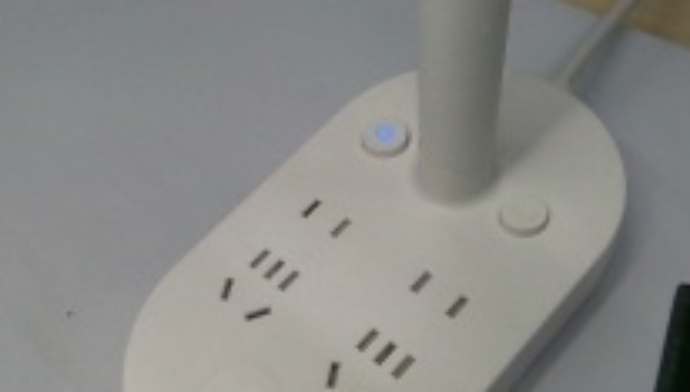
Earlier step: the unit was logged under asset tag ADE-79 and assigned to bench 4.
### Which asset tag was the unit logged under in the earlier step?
ADE-79

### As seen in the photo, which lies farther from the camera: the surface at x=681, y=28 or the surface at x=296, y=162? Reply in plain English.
Between the surface at x=681, y=28 and the surface at x=296, y=162, the object deeper in the scene is the surface at x=681, y=28.

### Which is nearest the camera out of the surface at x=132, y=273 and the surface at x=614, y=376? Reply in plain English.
Looking at the surface at x=132, y=273 and the surface at x=614, y=376, what sits nearer the lens is the surface at x=614, y=376.

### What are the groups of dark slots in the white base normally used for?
They are normally used for plugging in electrical devices.

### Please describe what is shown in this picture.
A white base with rounded ends, fitted with power sockets, two round buttons and an upright post, rests on a pale grey surface with a cable trailing behind it.

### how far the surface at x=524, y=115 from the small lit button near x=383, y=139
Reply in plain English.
distance from the surface at x=524, y=115 to the small lit button near x=383, y=139 is roughly 46 mm

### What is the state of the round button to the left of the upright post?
Lit, glowing blue

